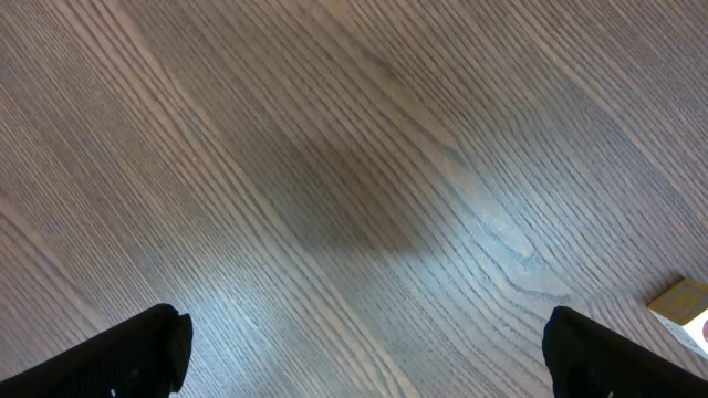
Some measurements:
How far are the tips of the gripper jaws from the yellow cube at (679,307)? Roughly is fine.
23 cm
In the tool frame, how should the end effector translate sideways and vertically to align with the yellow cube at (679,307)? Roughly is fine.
19 cm to the right; 8 cm down
